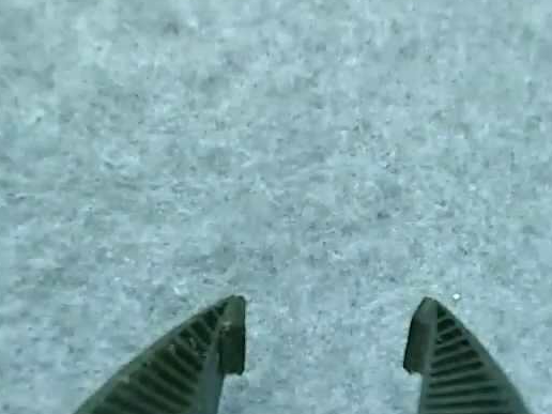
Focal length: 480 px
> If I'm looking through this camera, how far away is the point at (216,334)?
Around 0.11 meters.
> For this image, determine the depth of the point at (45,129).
Around 0.13 meters.
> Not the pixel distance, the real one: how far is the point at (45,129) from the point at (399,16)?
Around 0.11 meters.
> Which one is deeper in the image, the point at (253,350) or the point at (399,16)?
The point at (399,16).
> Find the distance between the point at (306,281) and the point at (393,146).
Around 0.05 meters.
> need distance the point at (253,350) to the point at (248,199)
Around 0.04 meters.
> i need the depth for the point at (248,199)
Around 0.14 meters.
